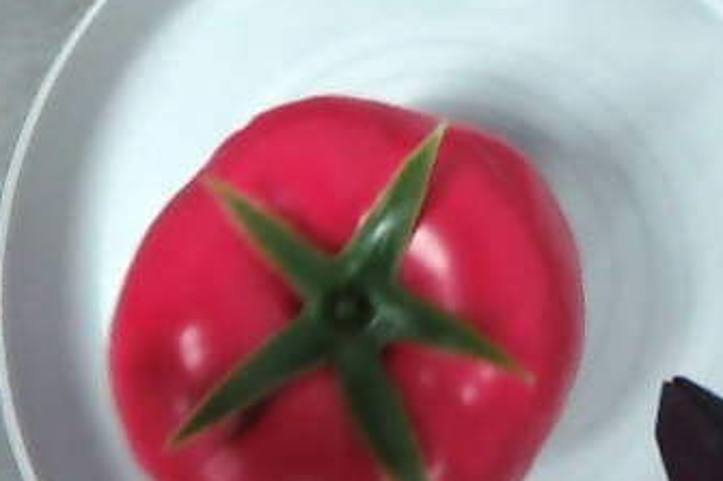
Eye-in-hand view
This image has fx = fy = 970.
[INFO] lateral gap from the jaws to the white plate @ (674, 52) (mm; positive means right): +75
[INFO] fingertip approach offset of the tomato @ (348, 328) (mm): 23
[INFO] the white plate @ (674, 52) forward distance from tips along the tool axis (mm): 90
